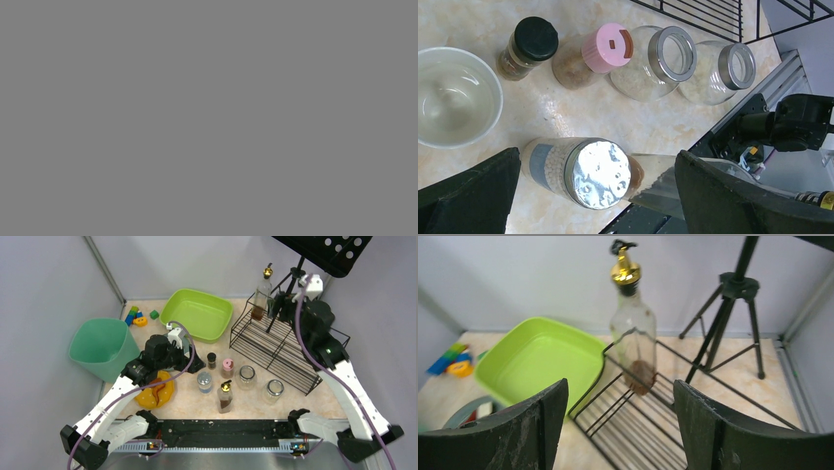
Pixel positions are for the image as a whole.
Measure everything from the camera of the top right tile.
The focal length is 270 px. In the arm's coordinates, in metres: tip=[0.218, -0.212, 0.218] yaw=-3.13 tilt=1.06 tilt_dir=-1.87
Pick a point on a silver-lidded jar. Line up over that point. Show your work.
Silver-lidded jar: pixel (587, 170)
Spot straight below the gripper: (515, 154)
Error right in the picture ≈ 0.024 m
Error up in the picture ≈ -0.012 m
Picture right, in the arm's axes = (cos(yaw), sin(yaw)) = (cos(-3.13), sin(-3.13)) = (-1.000, -0.012)
Picture up, in the arm's axes = (-sin(yaw), cos(yaw)) = (0.012, -1.000)
Move = error right · picture right + error up · picture up = 0.024 · (-1.000, -0.012) + (-0.012) · (0.012, -1.000) = (-0.024, 0.012) m
Target = tip + move = (0.218, -0.212) + (-0.024, 0.012) = (0.194, -0.200) m
Distance to move = √((-0.024)² + 0.012²) = 0.027 m
Lined up before the move (within 0.02 m)? 0.027 ≥ 0.02, so no
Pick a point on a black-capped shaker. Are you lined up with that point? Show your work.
Black-capped shaker: pixel (528, 47)
Spot straight below the gripper: (515, 154)
Error right in the picture ≈ -0.016 m (measured parallel to the ground, though from here the point appears right of the landing spot)
Error up in the picture ≈ 0.095 m
Picture right, in the arm's axes = (cos(yaw), sin(yaw)) = (cos(-3.13), sin(-3.13)) = (-1.000, -0.012)
Picture up, in the arm's axes = (-sin(yaw), cos(yaw)) = (0.012, -1.000)
Move = error right · picture right + error up · picture up = -0.016 · (-1.000, -0.012) + 0.095 · (0.012, -1.000) = (0.017, -0.095) m
Target = tip + move = (0.218, -0.212) + (0.017, -0.095) = (0.235, -0.307) m
Distance to move = √(0.017² + (-0.095)²) = 0.097 m
Lined up (within 0.02 m)? 0.097 ≥ 0.02, so no
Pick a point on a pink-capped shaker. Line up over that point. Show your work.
Pink-capped shaker: pixel (601, 50)
Spot straight below the gripper: (515, 154)
Error right in the picture ≈ 0.057 m
Error up in the picture ≈ 0.105 m
Picture right, in the arm's axes = (cos(yaw), sin(yaw)) = (cos(-3.13), sin(-3.13)) = (-1.000, -0.012)
Picture up, in the arm's axes = (-sin(yaw), cos(yaw)) = (0.012, -1.000)
Move = error right · picture right + error up · picture up = 0.057 · (-1.000, -0.012) + 0.105 · (0.012, -1.000) = (-0.056, -0.106) m
Target = tip + move = (0.218, -0.212) + (-0.056, -0.106) = (0.162, -0.318) m
Distance to move = √((-0.056)² + (-0.106)²) = 0.120 m
Lined up before the move (within 0.02 m)? 0.120 ≥ 0.02, so no
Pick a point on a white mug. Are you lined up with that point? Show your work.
White mug: pixel (441, 97)
Spot straight below the gripper: (515, 154)
Error right in the picture ≈ -0.084 m
Error up in the picture ≈ 0.062 m
Picture right, in the arm's axes = (cos(yaw), sin(yaw)) = (cos(-3.13), sin(-3.13)) = (-1.000, -0.012)
Picture up, in the arm's axes = (-sin(yaw), cos(yaw)) = (0.012, -1.000)
Move = error right · picture right + error up · picture up = -0.084 · (-1.000, -0.012) + 0.062 · (0.012, -1.000) = (0.085, -0.061) m
Target = tip + move = (0.218, -0.212) + (0.085, -0.061) = (0.303, -0.273) m
Distance to move = √(0.085² + (-0.061)²) = 0.105 m
Lined up (within 0.02 m)? 0.105 ≥ 0.02, so no
